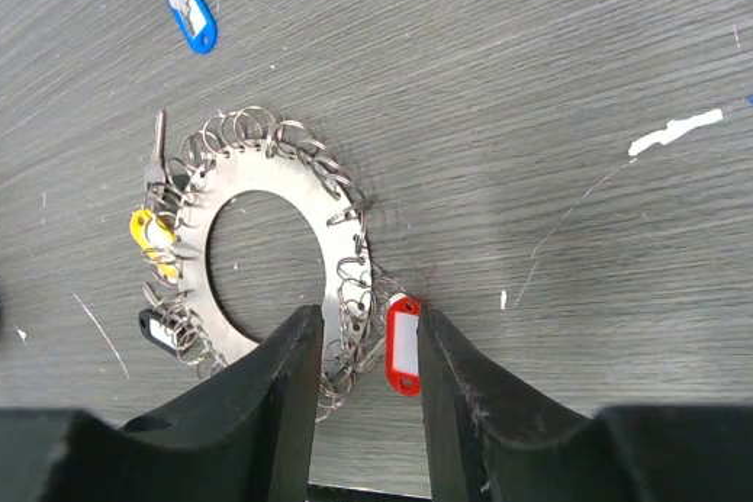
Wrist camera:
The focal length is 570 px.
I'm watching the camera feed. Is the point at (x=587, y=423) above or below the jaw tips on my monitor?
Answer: The point at (x=587, y=423) appears below the jaw tips in the image.
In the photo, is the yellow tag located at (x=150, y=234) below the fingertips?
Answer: No.
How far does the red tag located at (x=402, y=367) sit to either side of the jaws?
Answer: About 14 mm right, I think.
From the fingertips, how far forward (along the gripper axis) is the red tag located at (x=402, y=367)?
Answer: Close to 50 mm.
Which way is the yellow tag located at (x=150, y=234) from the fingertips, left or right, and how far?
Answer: 138 mm left, more or less.
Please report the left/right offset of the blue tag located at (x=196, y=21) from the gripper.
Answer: Roughly 97 mm left for the blue tag located at (x=196, y=21).
